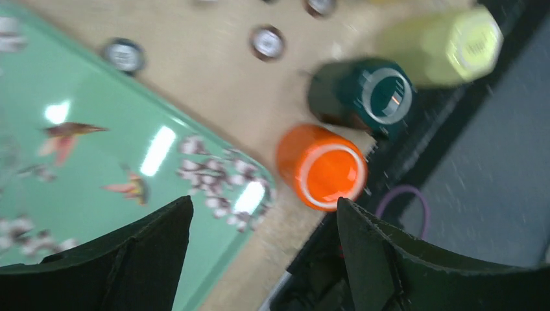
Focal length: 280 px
(1) How much does the orange mug measure along its longest side? In cm, please.
Solution: 11.1
(2) Can the hand, opened 10 cm, get around the orange mug? Return a boolean.
Solution: true
(3) Checking: how far is the orange mug from my camera right now? In cm, please.
Solution: 28.6
(4) What is the direct line distance between the green tray located at (106, 153) and the orange mug located at (322, 164)? In cm, please.
Solution: 24.0
